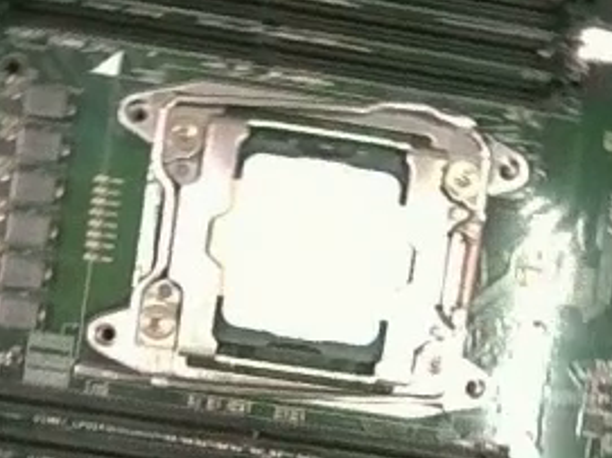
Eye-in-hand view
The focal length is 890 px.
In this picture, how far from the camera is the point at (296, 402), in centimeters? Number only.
22.3
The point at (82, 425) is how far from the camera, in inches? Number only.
8.6
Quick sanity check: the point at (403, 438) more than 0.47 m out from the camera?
no
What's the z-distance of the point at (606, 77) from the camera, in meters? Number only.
0.224
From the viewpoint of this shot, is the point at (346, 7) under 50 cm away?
yes
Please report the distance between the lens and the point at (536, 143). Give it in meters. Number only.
0.233
